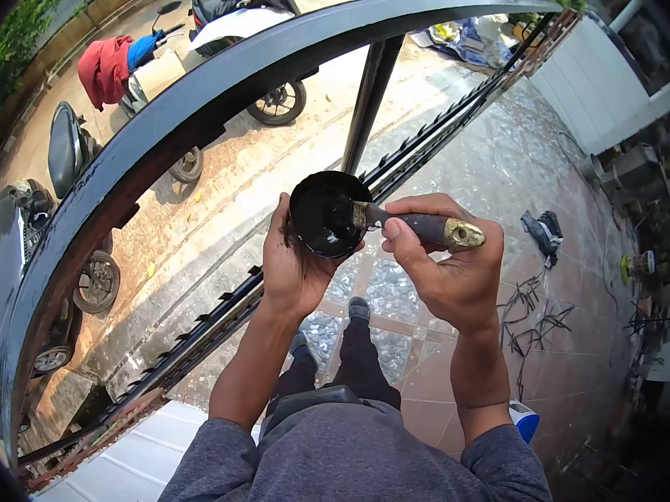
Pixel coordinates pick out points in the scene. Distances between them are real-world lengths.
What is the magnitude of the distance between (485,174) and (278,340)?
1.80 meters

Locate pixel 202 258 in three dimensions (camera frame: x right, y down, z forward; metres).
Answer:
(-0.844, 0.051, 1.497)

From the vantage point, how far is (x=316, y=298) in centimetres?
28.0

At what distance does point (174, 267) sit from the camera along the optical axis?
1.48m

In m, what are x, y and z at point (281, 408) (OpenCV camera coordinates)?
(-0.108, 0.325, 0.449)

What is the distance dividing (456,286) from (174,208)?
1895 mm

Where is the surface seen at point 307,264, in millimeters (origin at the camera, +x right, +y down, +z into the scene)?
(-31, 16, 291)

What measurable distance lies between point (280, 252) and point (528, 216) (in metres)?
1.82

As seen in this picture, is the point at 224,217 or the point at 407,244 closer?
the point at 407,244

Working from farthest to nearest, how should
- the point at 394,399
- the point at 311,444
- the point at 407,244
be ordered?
the point at 394,399 > the point at 311,444 > the point at 407,244

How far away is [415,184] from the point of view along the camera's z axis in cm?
158.8

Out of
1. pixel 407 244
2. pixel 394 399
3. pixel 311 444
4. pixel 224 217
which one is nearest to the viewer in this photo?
pixel 407 244

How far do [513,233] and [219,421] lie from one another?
175.7 centimetres

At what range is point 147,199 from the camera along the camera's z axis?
1.49 m

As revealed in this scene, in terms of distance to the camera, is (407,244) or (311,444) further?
(311,444)

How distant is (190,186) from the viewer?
63.32 inches

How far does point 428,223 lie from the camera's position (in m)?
0.17

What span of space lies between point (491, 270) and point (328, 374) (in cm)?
126.6

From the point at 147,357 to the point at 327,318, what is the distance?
1322 millimetres

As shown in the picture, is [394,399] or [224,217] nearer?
[394,399]

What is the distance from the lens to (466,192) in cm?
152.5

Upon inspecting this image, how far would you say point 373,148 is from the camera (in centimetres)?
164.7

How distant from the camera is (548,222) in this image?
1310 millimetres
